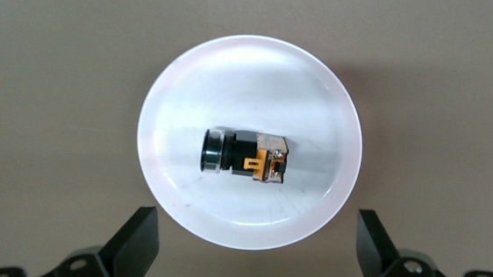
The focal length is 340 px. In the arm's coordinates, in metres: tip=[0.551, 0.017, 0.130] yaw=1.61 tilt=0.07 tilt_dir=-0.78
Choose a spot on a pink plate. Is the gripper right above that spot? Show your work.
Pink plate: pixel (175, 119)
Where the gripper would land: (273, 150)
Offset right in the image: about -0.085 m
Offset up in the image: about 0.017 m
Image right, in the arm's axes = (cos(yaw), sin(yaw)) = (cos(1.61), sin(1.61)) = (-0.039, 0.999)
Image up, in the arm's axes = (-sin(yaw), cos(yaw)) = (-0.999, -0.039)
Move = offset right * image right + offset up * image up = -0.085 * (-0.039, 0.999) + 0.017 * (-0.999, -0.039) = (-0.014, -0.086) m
New position = tip + move = (0.551, 0.017) + (-0.014, -0.086) = (0.537, -0.069) m
Distance to move = sqrt((-0.014)^2 + (-0.086)^2) = 0.087 m
Lined up (within 0.02 m)? 0.087 >= 0.02, so no
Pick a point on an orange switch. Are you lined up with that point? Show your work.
Orange switch: pixel (246, 154)
Where the gripper would land: (273, 150)
Offset right in the image: about -0.021 m
Offset up in the image: about -0.002 m
Image right, in the arm's axes = (cos(yaw), sin(yaw)) = (cos(1.61), sin(1.61)) = (-0.039, 0.999)
Image up, in the arm's axes = (-sin(yaw), cos(yaw)) = (-0.999, -0.039)
Move = offset right * image right + offset up * image up = -0.021 * (-0.039, 0.999) + (-0.002) * (-0.999, -0.039) = (0.003, -0.021) m
New position = tip + move = (0.551, 0.017) + (0.003, -0.021) = (0.554, -0.004) m
Distance to move = sqrt(0.003^2 + (-0.021)^2) = 0.021 m
Lined up (within 0.02 m)? 0.021 >= 0.02, so no
